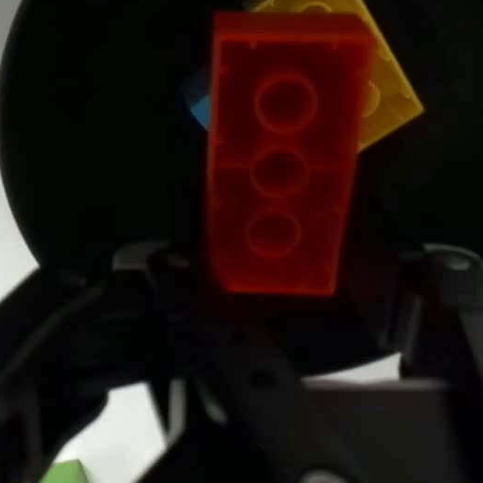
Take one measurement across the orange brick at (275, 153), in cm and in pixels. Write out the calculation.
True size ≈ 3.3 cm
Opposite edges: (207, 150), (357, 157)
Size in the image = sqrt((357 - 207)^2 + (157 - 150)^2) = 150 px
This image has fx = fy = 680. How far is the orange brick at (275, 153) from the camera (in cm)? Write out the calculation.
Depth = focal length * true size / size in the image = 680 * 3.3 / 150 = 15.0 cm
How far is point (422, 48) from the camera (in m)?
0.233
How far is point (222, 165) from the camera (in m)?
0.152
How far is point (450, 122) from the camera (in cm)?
24.0
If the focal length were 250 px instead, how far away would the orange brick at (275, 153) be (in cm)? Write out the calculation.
Depth = focal length * true size / size in the image = 250 * 3.3 / 150 = 5.5 cm
